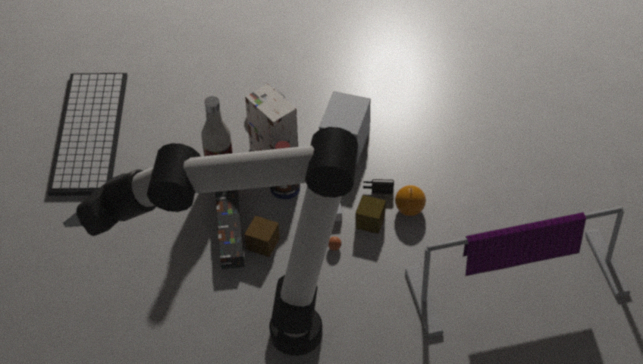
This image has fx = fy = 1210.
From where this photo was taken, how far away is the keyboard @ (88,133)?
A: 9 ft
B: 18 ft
A

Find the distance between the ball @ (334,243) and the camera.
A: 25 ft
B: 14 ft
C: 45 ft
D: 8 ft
D

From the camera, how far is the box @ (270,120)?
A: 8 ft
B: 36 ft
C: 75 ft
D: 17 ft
A

